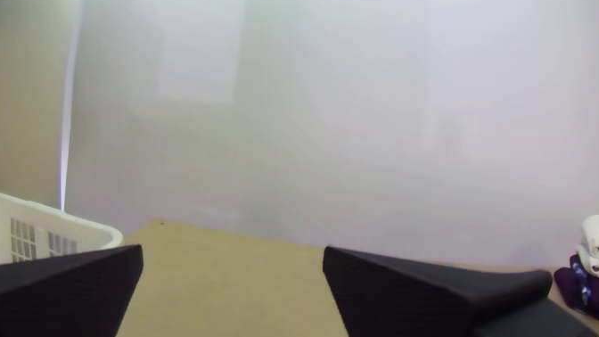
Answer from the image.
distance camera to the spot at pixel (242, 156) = 0.664 m
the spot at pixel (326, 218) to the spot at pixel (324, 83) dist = 0.295 m
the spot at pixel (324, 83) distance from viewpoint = 0.641 m
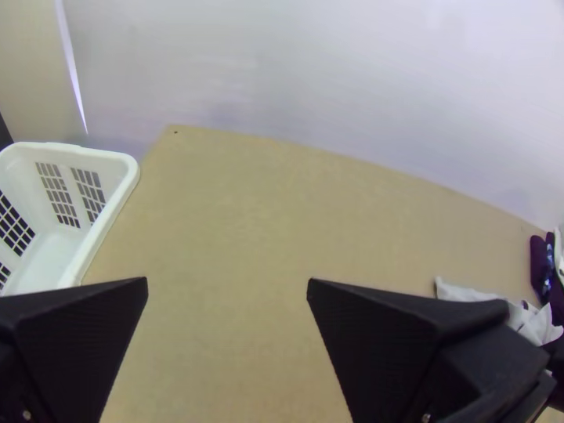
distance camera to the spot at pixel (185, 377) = 0.218 m
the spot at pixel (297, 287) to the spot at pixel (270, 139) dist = 0.295 m
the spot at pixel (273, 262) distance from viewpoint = 0.328 m
